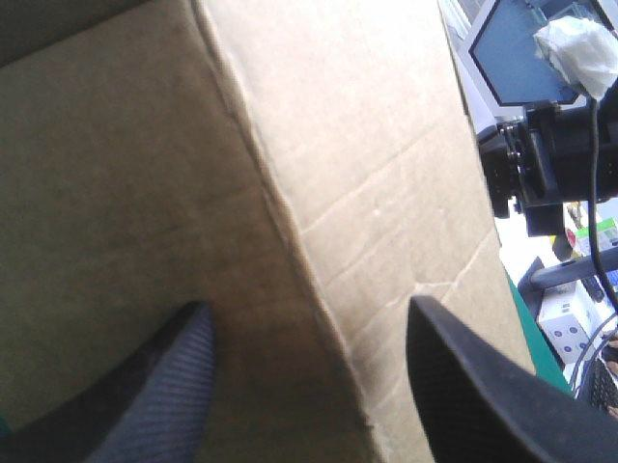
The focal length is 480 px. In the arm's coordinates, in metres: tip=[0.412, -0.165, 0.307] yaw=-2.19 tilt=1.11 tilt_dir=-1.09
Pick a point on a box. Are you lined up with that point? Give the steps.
Box: pixel (319, 242)
Going straight down, the gripper lands at: (311, 332)
Offset right in the picture ≈ -0.009 m
Offset up in the picture ≈ 0.017 m
Picture right, in the arm's axes = (cos(yaw), sin(yaw)) = (cos(-2.19), sin(-2.19)) = (-0.580, -0.814)
Picture up, in the arm's axes = (-sin(yaw), cos(yaw)) = (0.814, -0.580)
Move = offset right × picture right + offset up × picture up = -0.009 × (-0.580, -0.814) + 0.017 × (0.814, -0.580) = (0.019, -0.003) m
New position = tip + move = (0.412, -0.165) + (0.019, -0.003) = (0.431, -0.168) m
Distance to move = √(0.019² + (-0.003)²) = 0.019 m
Lined up (within 0.02 m)? 0.019 < 0.02, so yes
